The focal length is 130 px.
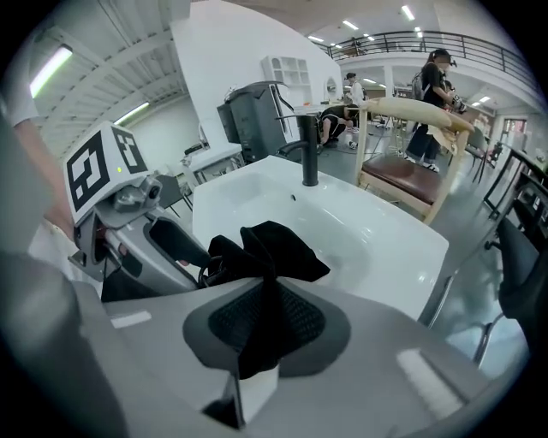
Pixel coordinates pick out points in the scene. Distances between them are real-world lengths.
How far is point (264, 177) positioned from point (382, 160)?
596 mm

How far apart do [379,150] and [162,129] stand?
5565mm

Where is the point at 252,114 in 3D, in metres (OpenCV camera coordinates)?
(-0.215, -1.182, 1.288)

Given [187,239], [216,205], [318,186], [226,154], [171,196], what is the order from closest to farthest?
[187,239] < [318,186] < [216,205] < [226,154] < [171,196]

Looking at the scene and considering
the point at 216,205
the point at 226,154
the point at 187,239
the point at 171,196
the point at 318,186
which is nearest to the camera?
the point at 187,239

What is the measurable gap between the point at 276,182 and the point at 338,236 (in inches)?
11.02

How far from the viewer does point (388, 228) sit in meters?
0.196

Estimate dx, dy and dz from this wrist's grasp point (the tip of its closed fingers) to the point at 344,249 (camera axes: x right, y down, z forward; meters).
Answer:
(0.142, 0.010, 0.108)

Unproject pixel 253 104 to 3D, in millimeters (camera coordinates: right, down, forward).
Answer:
(-198, -1247, 1200)

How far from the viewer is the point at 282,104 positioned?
1.340 m

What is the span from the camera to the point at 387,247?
6.87 inches

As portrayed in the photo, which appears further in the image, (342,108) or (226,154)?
(342,108)

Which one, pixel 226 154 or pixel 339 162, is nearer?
pixel 226 154

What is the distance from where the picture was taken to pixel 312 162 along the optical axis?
0.318 m

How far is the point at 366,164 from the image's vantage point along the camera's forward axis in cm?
50.0

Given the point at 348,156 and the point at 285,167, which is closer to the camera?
the point at 285,167

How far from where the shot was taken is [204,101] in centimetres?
139.1

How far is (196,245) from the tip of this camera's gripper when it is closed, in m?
0.124

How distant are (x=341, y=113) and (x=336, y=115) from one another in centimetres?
14.0

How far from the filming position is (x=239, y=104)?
1.278 m

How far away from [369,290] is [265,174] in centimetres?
47.2

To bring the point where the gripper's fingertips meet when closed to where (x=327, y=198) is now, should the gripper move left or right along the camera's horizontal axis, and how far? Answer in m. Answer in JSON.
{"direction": "right", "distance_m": 0.149}

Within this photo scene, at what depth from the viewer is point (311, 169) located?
0.331 metres

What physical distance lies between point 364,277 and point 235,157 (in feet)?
4.364

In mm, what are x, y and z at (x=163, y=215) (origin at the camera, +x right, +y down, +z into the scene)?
(-145, 0, 146)

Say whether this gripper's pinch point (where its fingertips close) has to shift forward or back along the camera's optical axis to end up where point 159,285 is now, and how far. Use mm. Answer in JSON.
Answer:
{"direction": "back", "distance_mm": 22}

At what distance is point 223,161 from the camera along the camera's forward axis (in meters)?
1.157
